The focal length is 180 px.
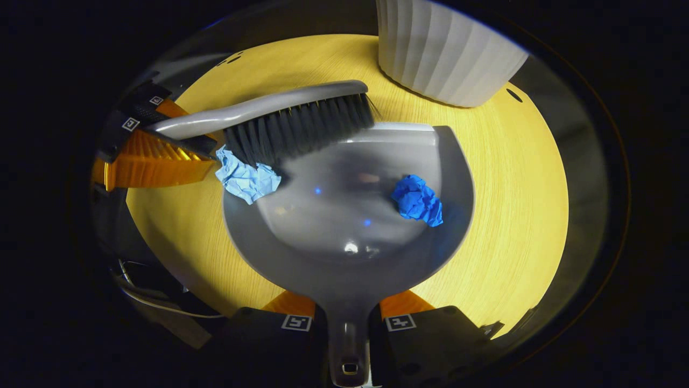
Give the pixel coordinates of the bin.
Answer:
(447,54)

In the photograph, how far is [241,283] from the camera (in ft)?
0.476

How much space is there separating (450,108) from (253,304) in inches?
14.47

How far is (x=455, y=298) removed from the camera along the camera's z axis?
0.122m

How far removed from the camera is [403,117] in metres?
0.167

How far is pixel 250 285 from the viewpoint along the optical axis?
144mm

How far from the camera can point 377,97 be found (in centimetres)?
17.6

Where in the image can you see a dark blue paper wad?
(417, 199)

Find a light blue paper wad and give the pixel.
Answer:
[246,179]

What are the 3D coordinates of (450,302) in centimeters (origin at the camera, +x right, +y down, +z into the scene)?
(11.0, 12.3, 12.2)

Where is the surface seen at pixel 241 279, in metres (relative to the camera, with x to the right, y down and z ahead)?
(-0.116, 0.103, 0.146)

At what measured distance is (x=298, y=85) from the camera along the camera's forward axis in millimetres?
195

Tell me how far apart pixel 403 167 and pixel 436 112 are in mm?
102

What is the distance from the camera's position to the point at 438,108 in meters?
0.168

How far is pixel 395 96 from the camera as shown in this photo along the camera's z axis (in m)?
0.175

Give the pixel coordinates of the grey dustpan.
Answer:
[344, 258]

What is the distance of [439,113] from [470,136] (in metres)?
0.050
